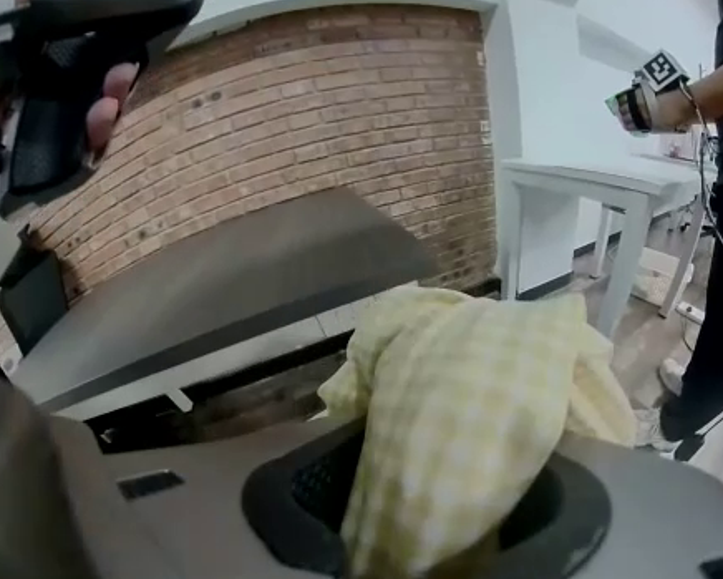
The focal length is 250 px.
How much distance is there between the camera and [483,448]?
58 mm

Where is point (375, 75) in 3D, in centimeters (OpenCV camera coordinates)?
(0.7, -76.4, 74.9)

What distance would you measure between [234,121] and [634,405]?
1.681 metres

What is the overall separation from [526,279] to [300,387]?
1.168 metres

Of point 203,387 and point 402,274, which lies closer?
point 402,274

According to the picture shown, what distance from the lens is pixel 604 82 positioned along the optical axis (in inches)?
30.03

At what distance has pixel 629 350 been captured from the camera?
2.097 feet

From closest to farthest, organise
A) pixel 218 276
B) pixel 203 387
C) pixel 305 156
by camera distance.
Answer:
1. pixel 218 276
2. pixel 305 156
3. pixel 203 387

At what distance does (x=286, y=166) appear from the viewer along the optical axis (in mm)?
857

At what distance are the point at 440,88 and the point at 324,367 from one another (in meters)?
1.295

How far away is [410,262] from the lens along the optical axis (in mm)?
281

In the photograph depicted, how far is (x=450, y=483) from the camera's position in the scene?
0.058 meters

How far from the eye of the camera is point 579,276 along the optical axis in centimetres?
111.5

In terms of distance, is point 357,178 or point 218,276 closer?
point 218,276

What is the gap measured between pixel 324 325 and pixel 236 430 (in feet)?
1.992

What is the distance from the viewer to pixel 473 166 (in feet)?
3.119

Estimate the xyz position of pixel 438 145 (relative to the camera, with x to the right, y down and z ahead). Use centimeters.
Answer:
(28.5, -58.7, 89.3)

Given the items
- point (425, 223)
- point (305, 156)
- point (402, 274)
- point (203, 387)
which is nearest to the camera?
point (402, 274)

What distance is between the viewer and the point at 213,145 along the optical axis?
30.72 inches

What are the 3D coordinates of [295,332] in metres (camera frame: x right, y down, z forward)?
(-0.303, 0.195, 1.172)

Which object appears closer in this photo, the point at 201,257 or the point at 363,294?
the point at 363,294

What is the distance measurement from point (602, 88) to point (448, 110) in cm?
113.0

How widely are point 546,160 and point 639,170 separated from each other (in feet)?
1.050
